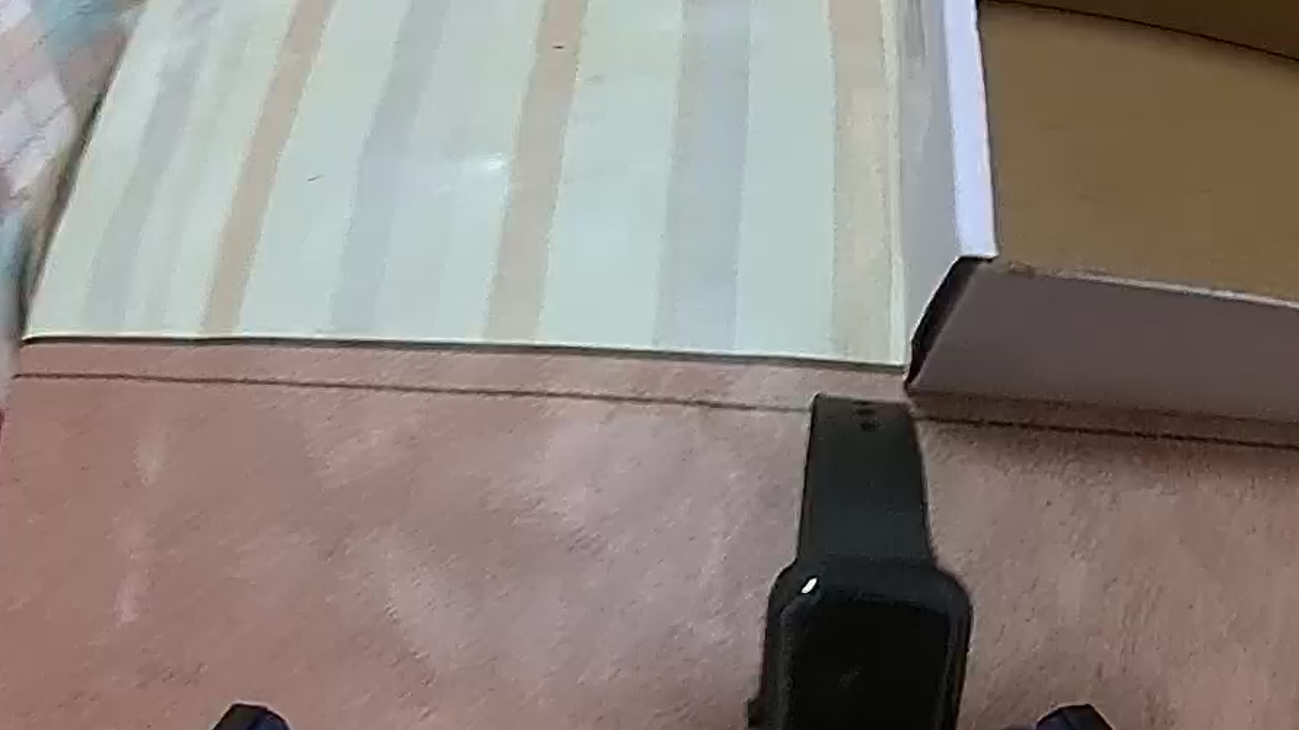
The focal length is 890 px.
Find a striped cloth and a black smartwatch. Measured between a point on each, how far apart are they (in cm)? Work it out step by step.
Striped cloth: at (505, 44), depth ≈ 22.5 cm
Black smartwatch: at (865, 672), depth ≈ 13.6 cm
Difference in the image plane ≈ 16.5 cm
Depth difference = 22.5 - 13.6 = 8.9 cm
Distance = sqrt(difference in the image plane^2 + depth difference^2) = sqrt(16.5^2 + 8.9^2) = 18.7 cm
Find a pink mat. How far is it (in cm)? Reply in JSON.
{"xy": [505, 568], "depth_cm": 19.2}
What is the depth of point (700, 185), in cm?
20.9
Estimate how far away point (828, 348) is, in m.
0.196
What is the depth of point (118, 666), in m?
0.196
